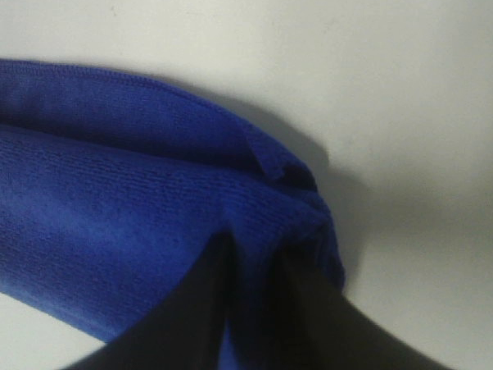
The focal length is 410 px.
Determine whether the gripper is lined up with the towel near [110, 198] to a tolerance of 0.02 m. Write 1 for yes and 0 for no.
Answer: 0
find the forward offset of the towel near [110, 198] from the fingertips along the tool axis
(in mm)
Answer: 23 mm
